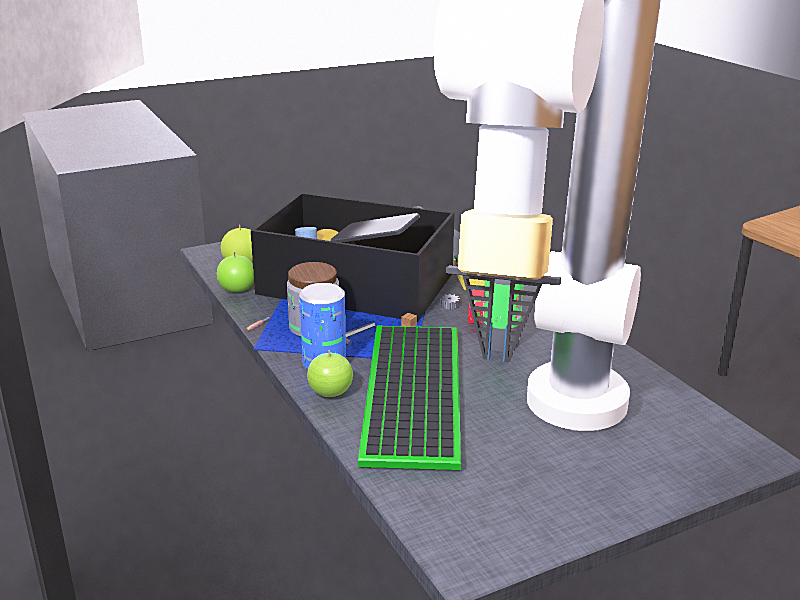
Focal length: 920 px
how far between the gear at x=449, y=302 and the keyboard at x=412, y=400
(Unit: meters) Answer: 0.3
Depth reading at the spot at pixel x=5, y=131? (Unit: meters) Answer: 4.8
Measure the straight-line distance from the phone at x=376, y=228 to the can at x=322, y=321. (Unit: meters) Answer: 0.3
What is the depth value of the spot at pixel x=133, y=493? (Unit: meters) Answer: 2.2
What is the direct line distance between the spot at pixel x=119, y=526 and the spot at pixel x=133, y=493? (Unit: meters) Answer: 0.1
What's the distance to the can at x=322, y=321 from the camera position? (Unit: meters) Answer: 1.3
What is the depth value of the keyboard at x=412, y=400? (Unit: meters) Answer: 1.3
i need the depth for the phone at x=376, y=228
(Unit: meters) Answer: 1.6
